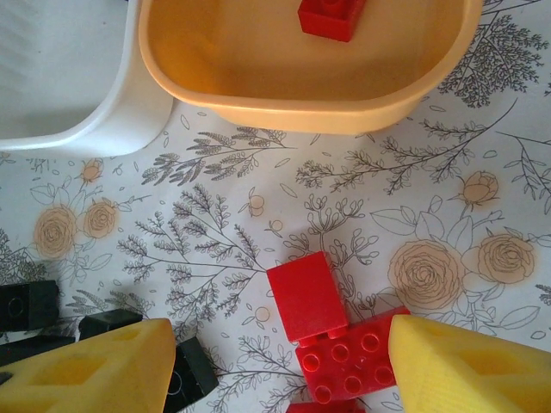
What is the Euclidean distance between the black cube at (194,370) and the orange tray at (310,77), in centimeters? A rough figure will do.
A string stretched from the black cube at (194,370) to the orange tray at (310,77) would measure 19cm.
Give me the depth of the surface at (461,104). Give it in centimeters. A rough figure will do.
The range from the camera to the surface at (461,104) is 19cm.
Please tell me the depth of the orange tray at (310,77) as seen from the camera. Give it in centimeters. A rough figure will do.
The camera sees the orange tray at (310,77) at a depth of 21cm.
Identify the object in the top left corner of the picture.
It is a white plastic container with rounded corners.
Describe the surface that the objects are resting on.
A white floral-patterned covering
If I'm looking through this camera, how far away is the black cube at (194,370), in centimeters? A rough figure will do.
The camera's distance to the black cube at (194,370) comes out to 19cm.
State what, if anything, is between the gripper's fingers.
Red toy building bricks, not clearly gripped
